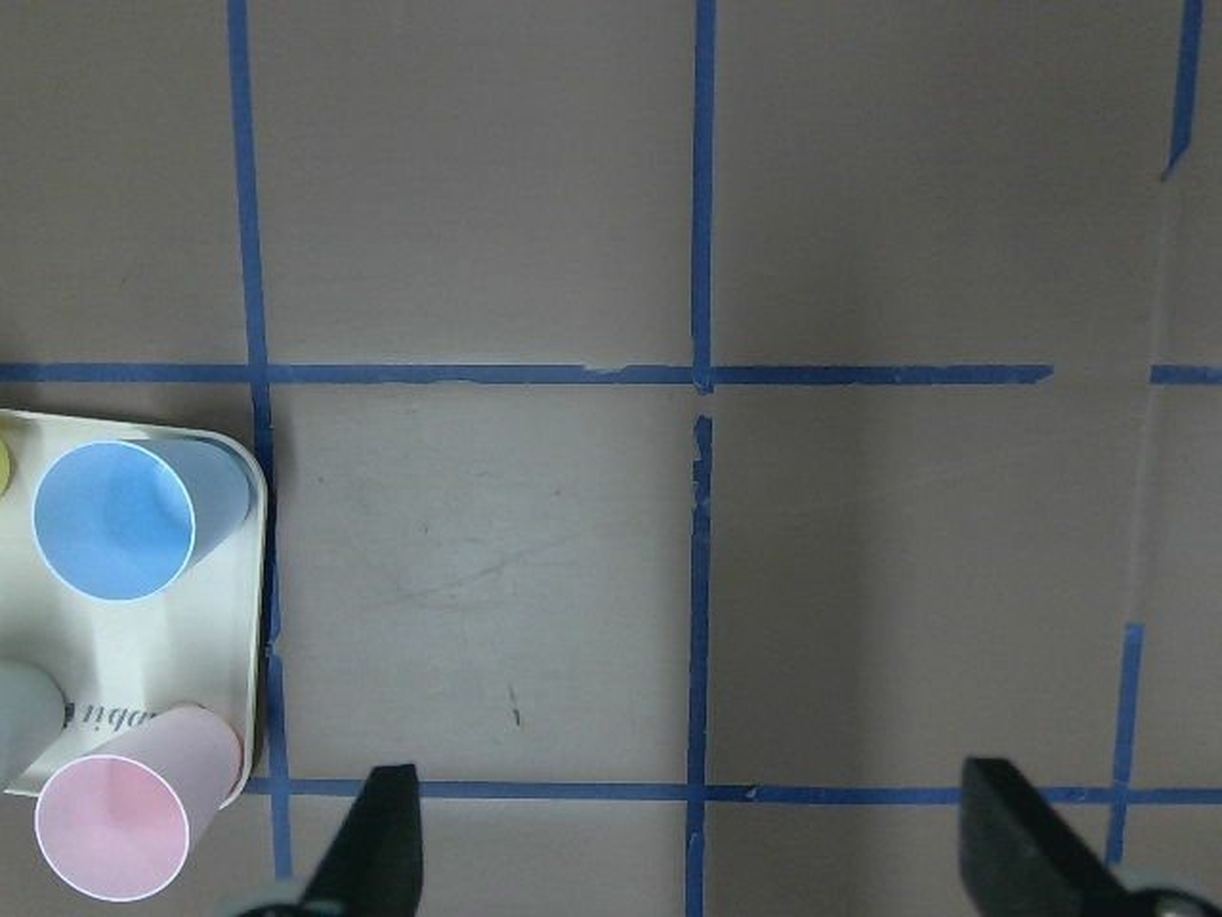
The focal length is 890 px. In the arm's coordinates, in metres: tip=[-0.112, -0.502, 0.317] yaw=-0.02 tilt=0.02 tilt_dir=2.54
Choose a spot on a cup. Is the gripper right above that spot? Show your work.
Cup: at (128, 511)
Where the gripper would land: (653, 506)
Error right in the picture ≈ -0.275 m
Error up in the picture ≈ 0.007 m
Picture right, in the arm's axes = (cos(yaw), sin(yaw)) = (cos(-0.02), sin(-0.02)) = (1.000, -0.020)
Picture up, in the arm's axes = (-sin(yaw), cos(yaw)) = (0.020, 1.000)
Move = error right * picture right + error up * picture up = -0.275 * (1.000, -0.020) + 0.007 * (0.020, 1.000) = (-0.275, 0.013) m
Target = tip + move = (-0.112, -0.502) + (-0.275, 0.013) = (-0.387, -0.489) m
Length of the move = sqrt((-0.275)^2 + 0.013^2) = 0.275 m
Lined up (within 0.02 m)? 0.275 >= 0.02, so no
